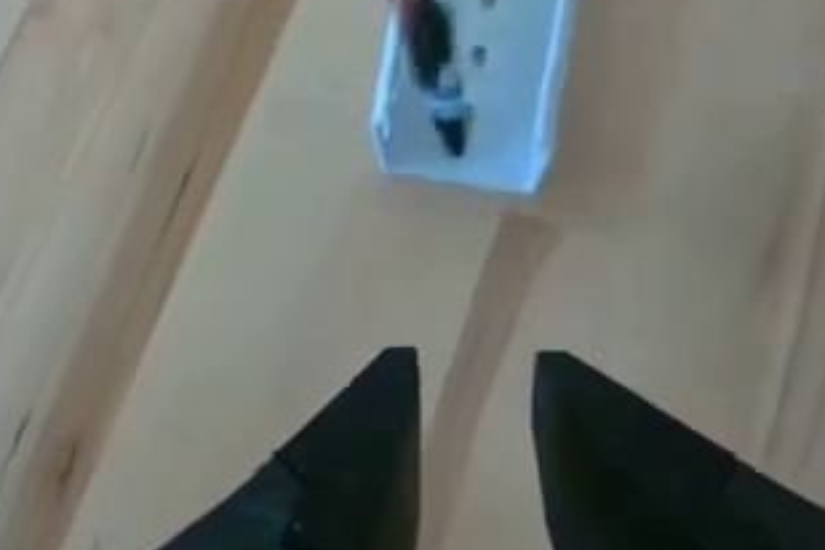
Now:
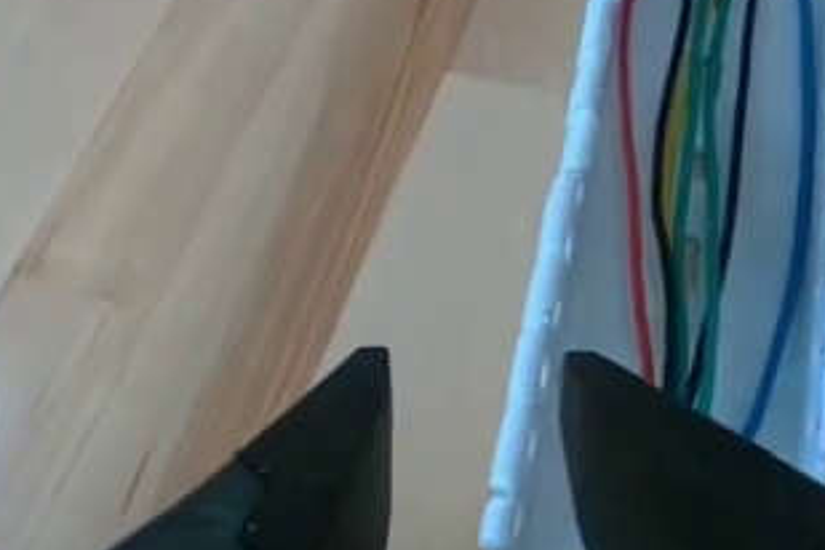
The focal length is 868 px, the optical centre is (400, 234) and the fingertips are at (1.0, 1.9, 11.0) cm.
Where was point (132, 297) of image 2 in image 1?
[122, 32]
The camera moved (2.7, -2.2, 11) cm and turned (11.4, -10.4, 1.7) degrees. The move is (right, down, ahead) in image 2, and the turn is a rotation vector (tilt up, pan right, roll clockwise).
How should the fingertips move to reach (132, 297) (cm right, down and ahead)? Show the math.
In image 1: (122, 32)
Lens distortion: small
Without the rotation = (122, 32) rotated by (-11.4, 10.4, -1.7) degrees = (290, 219)
Disparity in x = 290 - 132 = 158 px
Pixels from centre = 290 - 400 = -110 px
Depth = (focal length · move right - pixels from centre · move ahead) / disparity = (868 · 2.7 - (-110) · 11) / 158 = (2343.6 - (-1210)) / 158 = 3553.6 / 158 = 22.5 cm
Right of the camera = (x - centre x) · depth / focal length = (132 - 400) · 22.5 / 868 = -6.9 cm
Down from the camera = (y - centre y) · depth / focal length = (297 - 234) · 22.5 / 868 = 1.6 cm
From the fingertips = (right, down, depth) - fingertips = (-6.9, 1.6, 22.5) - (1.0, 1.9, 11.0) = (-7.9, -0.3, 11.5) cm
Would closing now pinch that exact spot? no
